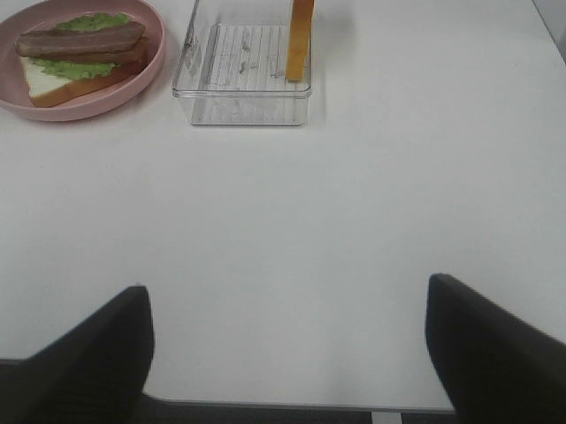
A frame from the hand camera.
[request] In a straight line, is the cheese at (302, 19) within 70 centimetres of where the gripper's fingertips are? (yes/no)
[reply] Yes.
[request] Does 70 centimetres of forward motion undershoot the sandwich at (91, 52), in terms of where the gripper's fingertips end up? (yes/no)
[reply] No.
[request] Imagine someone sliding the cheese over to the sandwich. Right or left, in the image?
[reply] Left.
